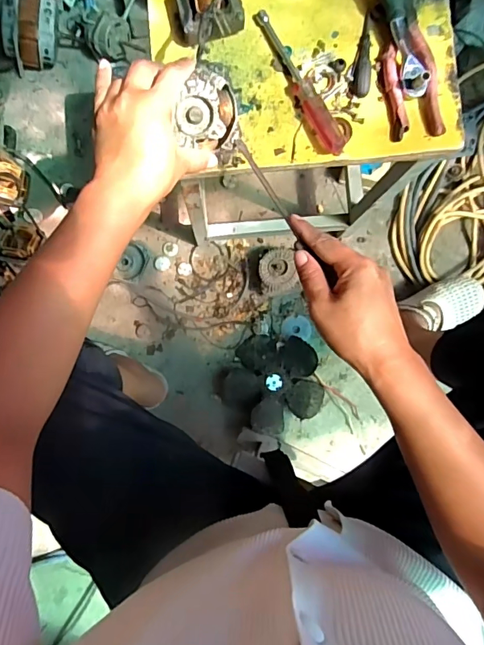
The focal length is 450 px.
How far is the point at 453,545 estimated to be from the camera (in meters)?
0.37

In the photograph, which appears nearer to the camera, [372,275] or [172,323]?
[372,275]

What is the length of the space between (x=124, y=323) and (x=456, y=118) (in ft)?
2.17

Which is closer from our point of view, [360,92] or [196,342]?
[360,92]

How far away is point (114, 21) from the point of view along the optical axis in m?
0.87

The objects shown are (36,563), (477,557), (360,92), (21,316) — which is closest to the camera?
(21,316)

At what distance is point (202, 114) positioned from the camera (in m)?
0.42

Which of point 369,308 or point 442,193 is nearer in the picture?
point 369,308

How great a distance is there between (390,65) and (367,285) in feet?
0.91

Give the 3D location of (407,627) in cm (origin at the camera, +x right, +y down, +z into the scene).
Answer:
(9.7, 17.8, 27.8)

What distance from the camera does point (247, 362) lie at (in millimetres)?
897

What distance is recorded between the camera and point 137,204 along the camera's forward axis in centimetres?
35.1

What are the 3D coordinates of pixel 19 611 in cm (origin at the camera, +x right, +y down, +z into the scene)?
(-12.0, 15.6, 24.1)

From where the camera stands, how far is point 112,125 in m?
0.35

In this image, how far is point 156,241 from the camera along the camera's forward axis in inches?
36.31

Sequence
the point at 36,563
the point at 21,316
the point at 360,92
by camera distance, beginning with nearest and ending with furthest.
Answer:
the point at 21,316 < the point at 360,92 < the point at 36,563

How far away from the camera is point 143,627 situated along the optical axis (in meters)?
0.25

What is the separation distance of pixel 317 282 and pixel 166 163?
6.36 inches

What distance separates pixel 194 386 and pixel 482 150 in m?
0.75

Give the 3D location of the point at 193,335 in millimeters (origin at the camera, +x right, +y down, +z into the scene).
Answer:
(-100, 25, 915)

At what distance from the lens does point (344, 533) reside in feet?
1.38

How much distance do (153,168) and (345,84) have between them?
0.880 ft

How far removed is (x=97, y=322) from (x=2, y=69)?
1.978ft
